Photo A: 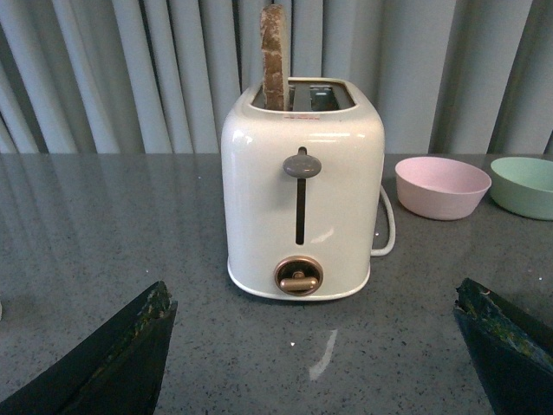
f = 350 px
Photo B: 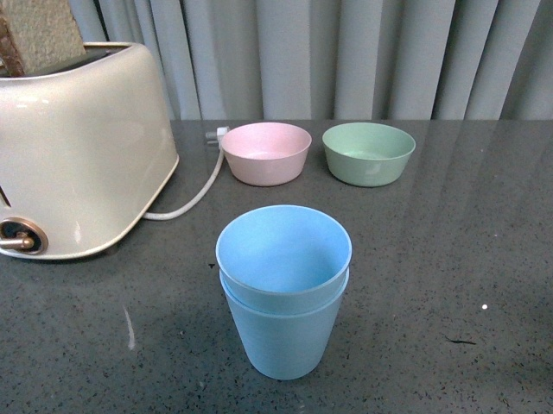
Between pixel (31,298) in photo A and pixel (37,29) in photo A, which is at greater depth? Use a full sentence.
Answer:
Checking pixel (31,298) in photo A against pixel (37,29) in photo A, the farther from the camera turns out to be pixel (37,29) in photo A.
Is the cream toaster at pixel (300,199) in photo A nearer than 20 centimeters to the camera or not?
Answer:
no
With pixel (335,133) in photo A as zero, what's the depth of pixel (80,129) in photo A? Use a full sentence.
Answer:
The additional distance from the camera to pixel (80,129) in photo A, beyond pixel (335,133) in photo A, is 42.0 centimeters.
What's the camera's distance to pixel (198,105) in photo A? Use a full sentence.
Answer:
The distance between the lens and pixel (198,105) in photo A is 60.0 centimeters.
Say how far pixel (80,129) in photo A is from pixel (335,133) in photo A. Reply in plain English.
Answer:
Straight-line distance, pixel (80,129) in photo A to pixel (335,133) in photo A: 59.7 centimeters.
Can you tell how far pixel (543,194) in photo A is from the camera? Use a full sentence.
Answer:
Pixel (543,194) in photo A has a depth from the camera of 40.4 centimeters.
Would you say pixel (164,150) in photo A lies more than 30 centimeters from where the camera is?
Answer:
yes
